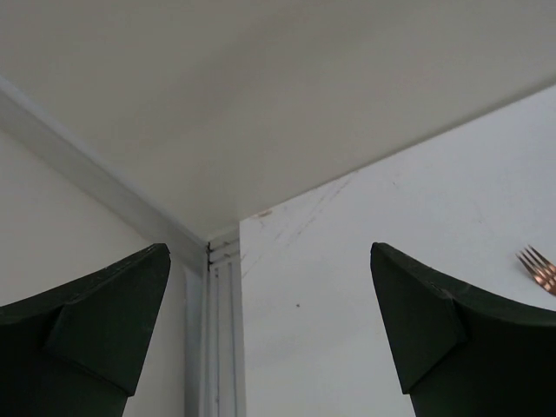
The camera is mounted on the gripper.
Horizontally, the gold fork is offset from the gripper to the right.
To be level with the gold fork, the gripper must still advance 110 mm.
